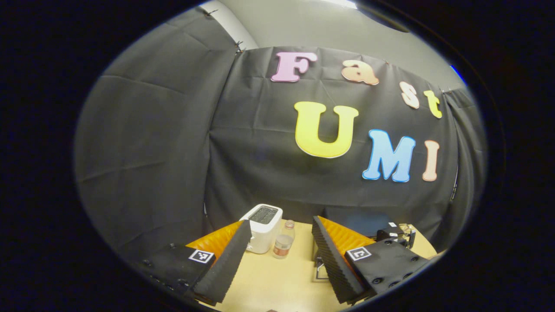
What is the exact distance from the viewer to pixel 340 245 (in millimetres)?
79

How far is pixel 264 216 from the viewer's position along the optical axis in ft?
1.704

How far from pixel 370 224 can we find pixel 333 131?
55.4 centimetres

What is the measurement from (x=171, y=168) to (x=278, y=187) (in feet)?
1.847

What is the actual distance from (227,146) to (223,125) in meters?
0.150

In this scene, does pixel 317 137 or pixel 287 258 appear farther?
pixel 317 137

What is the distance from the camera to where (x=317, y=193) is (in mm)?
698

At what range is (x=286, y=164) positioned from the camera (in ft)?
2.390

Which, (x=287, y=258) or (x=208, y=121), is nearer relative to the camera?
(x=287, y=258)

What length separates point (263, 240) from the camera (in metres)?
0.413

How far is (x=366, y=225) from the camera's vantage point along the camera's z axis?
0.407 m

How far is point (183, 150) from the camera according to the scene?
54.8 centimetres

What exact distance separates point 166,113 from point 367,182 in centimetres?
105.2

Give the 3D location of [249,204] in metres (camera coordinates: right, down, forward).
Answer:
(-0.177, 0.326, 0.799)

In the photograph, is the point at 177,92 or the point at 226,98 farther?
the point at 226,98

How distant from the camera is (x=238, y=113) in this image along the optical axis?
75.3 centimetres

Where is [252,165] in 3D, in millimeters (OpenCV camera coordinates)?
(-144, 44, 754)

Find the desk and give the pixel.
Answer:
(277,281)
